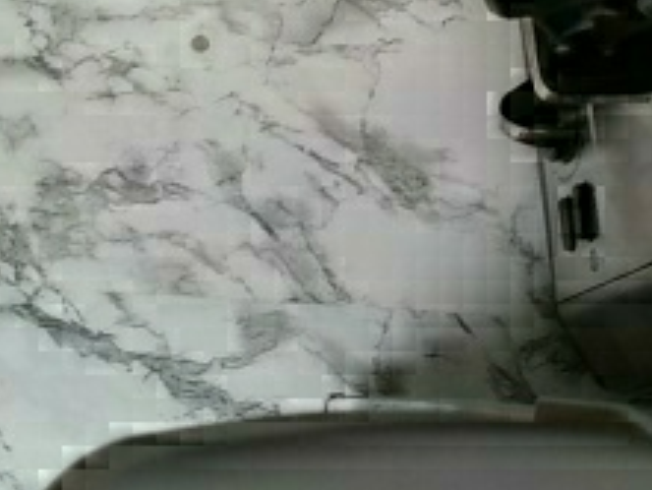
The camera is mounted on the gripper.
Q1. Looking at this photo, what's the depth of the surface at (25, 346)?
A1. around 0.29 metres

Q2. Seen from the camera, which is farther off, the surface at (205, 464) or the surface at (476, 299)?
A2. the surface at (476, 299)

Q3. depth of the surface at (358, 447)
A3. around 0.08 metres

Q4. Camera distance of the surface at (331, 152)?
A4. around 0.31 metres

